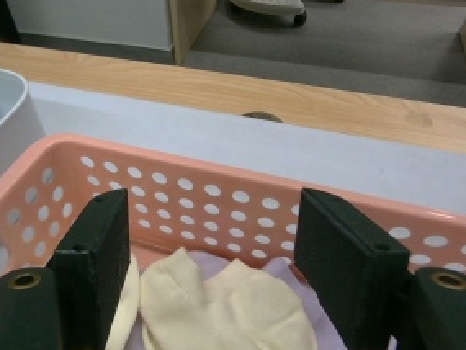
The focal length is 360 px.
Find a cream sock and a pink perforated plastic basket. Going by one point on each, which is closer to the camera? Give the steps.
Cream sock: pixel (229, 336), depth ≈ 16.5 cm
Pink perforated plastic basket: pixel (215, 208), depth ≈ 19.5 cm
Comparison: 16.5 < 19.5
Closer to the camera: cream sock
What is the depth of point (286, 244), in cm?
19.6
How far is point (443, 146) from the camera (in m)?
0.32
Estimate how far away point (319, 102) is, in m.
0.37
